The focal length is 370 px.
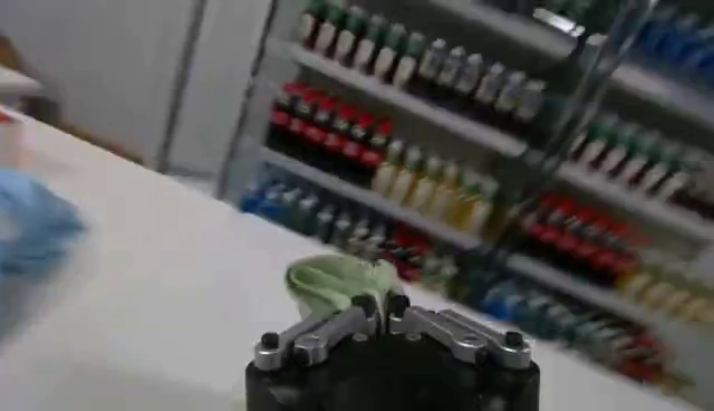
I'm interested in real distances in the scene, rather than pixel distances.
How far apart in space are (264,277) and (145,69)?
190.1 centimetres

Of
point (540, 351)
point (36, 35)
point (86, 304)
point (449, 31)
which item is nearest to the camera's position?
point (86, 304)

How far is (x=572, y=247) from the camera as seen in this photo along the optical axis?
1304 millimetres

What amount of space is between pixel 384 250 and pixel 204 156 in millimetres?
1188

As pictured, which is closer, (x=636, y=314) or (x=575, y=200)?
(x=636, y=314)

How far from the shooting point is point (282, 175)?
61.69 inches

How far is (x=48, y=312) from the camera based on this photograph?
1.020ft

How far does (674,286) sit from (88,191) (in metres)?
1.717

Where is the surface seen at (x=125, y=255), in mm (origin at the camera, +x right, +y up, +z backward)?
(-262, -51, -412)

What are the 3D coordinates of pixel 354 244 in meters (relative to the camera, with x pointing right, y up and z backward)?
(-0.014, -0.124, -1.365)

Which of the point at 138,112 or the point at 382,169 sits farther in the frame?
the point at 138,112

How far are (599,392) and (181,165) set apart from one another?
2.038m

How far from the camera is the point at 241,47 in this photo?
179.6cm

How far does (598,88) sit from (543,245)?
548 mm

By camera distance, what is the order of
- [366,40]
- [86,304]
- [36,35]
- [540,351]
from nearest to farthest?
1. [86,304]
2. [540,351]
3. [366,40]
4. [36,35]

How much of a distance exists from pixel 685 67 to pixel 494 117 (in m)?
0.612

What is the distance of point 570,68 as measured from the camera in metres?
1.155

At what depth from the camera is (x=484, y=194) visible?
4.292 feet

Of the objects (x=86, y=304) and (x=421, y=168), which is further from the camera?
(x=421, y=168)

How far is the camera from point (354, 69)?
125.5cm

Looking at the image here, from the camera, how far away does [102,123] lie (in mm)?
2009

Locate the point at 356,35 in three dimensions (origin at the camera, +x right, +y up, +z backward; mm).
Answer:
(-5, 588, -1234)

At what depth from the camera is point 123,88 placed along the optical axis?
6.358ft
